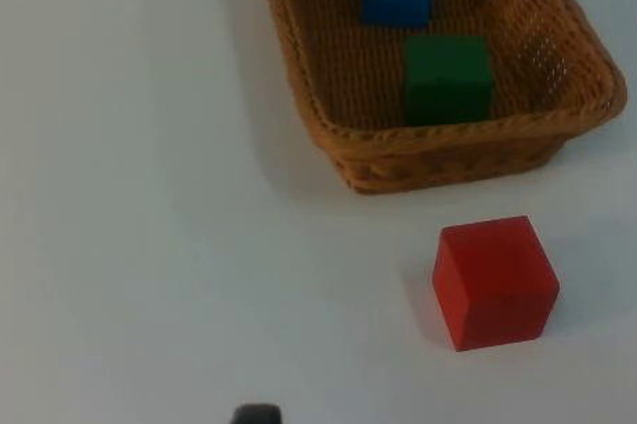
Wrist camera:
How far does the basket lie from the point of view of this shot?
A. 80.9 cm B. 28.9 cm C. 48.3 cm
C

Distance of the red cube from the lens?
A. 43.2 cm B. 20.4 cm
A

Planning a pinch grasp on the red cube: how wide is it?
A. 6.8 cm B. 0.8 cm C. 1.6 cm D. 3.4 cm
A

